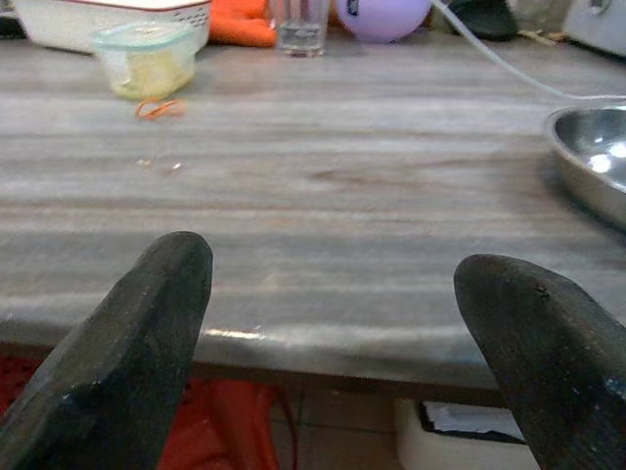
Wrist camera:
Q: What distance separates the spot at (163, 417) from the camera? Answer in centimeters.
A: 7.2
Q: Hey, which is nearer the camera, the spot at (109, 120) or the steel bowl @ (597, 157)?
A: steel bowl @ (597, 157)
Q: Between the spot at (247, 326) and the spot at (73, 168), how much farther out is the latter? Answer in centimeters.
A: 8.7
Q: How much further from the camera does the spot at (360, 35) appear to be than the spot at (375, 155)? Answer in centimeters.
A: 27.0
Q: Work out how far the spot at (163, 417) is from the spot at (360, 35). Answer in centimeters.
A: 56.6
